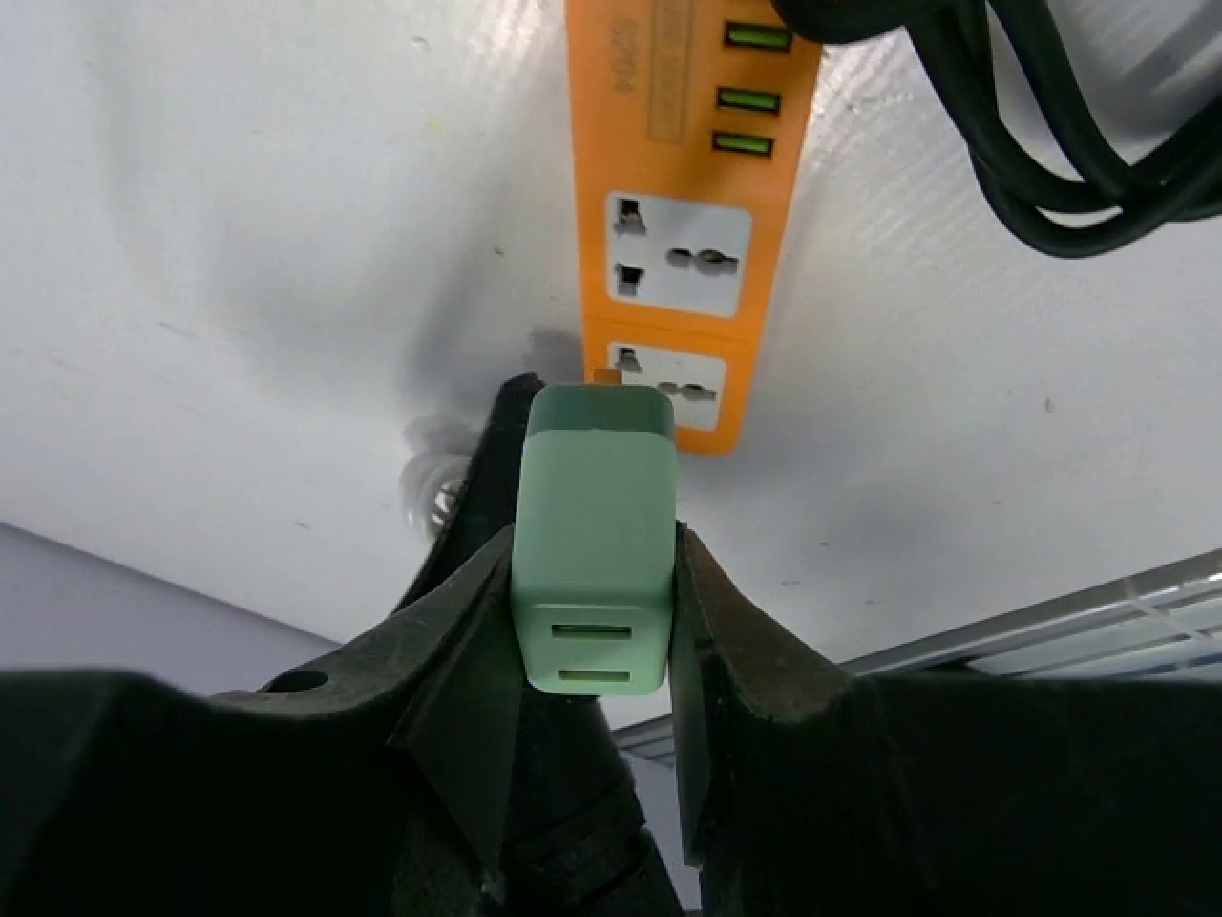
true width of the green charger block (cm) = 2.5
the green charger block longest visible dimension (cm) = 5.5
